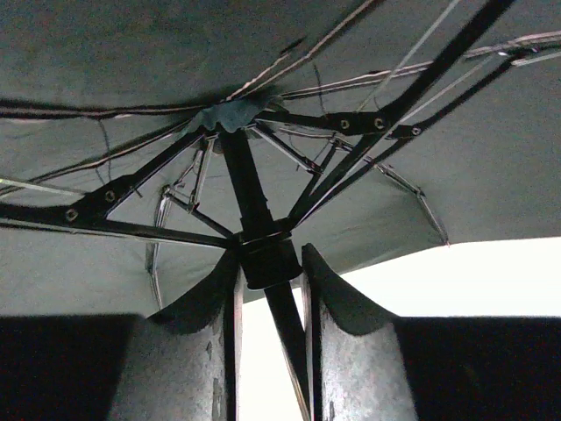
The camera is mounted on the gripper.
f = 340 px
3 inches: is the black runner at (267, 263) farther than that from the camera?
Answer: Yes.
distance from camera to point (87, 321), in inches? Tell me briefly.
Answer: Roughly 1.4 inches.
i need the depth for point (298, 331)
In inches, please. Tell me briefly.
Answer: Point (298, 331) sits about 5.7 inches away.
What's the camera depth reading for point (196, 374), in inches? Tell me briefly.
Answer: It's 2.3 inches away.
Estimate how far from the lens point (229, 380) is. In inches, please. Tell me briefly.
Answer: Looks like 3.3 inches.
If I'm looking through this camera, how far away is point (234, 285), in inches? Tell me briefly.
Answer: Estimated at 3.9 inches.
